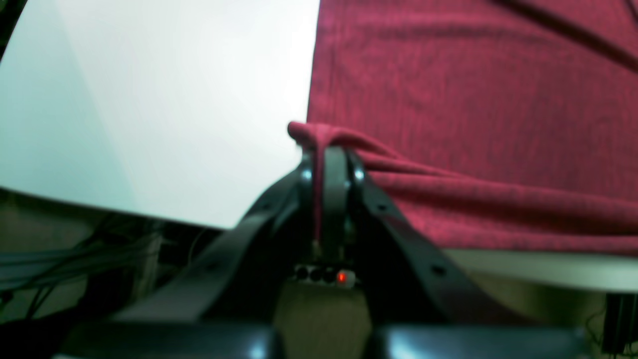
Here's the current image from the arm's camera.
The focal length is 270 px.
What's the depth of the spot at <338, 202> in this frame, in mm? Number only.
98
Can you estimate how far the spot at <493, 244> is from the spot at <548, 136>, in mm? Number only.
87
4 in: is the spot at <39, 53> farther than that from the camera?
yep
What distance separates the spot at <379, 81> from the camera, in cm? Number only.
19
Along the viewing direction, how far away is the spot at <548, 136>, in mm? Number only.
183
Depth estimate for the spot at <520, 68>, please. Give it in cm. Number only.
19
